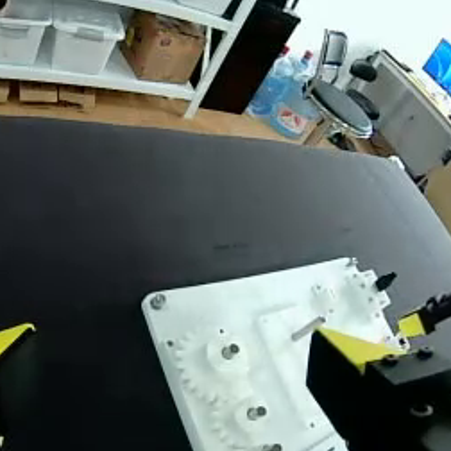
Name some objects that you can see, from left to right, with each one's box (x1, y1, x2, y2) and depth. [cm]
- cardboard box: [18, 81, 57, 104], 142.5 cm
- white plastic bin: [52, 2, 125, 73], 133.4 cm
- cardboard box: [57, 86, 97, 111], 151.3 cm
- cardboard box: [122, 11, 208, 84], 152.1 cm

